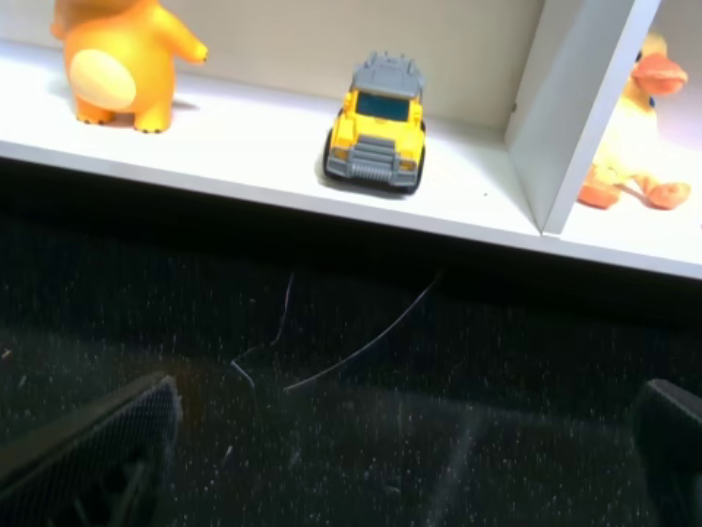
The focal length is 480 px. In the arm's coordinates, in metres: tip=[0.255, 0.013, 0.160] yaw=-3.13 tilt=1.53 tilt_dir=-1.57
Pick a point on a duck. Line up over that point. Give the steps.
Duck: pixel (629, 147)
Where the gripper would land: below the image
Offset right in the image ≈ 0.164 m
Offset up in the image ≈ 0.282 m
Image right, in the arm's axes = (cos(yaw), sin(yaw)) = (cos(-3.13), sin(-3.13)) = (-1.000, -0.012)
Image up, in the arm's axes = (-sin(yaw), cos(yaw)) = (0.012, -1.000)
Move = offset right × image right + offset up × image up = 0.164 × (-1.000, -0.012) + 0.282 × (0.012, -1.000) = (-0.161, -0.284) m
Target = tip + move = (0.255, 0.013) + (-0.161, -0.284) = (0.094, -0.271) m
Length of the move = √((-0.161)² + (-0.284)²) = 0.326 m
Lined up before the move (within 0.02 m)? 0.326 ≥ 0.02, so no
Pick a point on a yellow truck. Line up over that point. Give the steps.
Yellow truck: pixel (376, 144)
Where the gripper would land: below the image
Offset right in the image ≈ -0.015 m
Offset up in the image ≈ 0.215 m
Image right, in the arm's axes = (cos(yaw), sin(yaw)) = (cos(-3.13), sin(-3.13)) = (-1.000, -0.012)
Image up, in the arm's axes = (-sin(yaw), cos(yaw)) = (0.012, -1.000)
Move = offset right × image right + offset up × image up = -0.015 × (-1.000, -0.012) + 0.215 × (0.012, -1.000) = (0.018, -0.215) m
Target = tip + move = (0.255, 0.013) + (0.018, -0.215) = (0.273, -0.202) m
Length of the move = √(0.018² + (-0.215)²) = 0.216 m
Lined up before the move (within 0.02 m)? 0.216 ≥ 0.02, so no
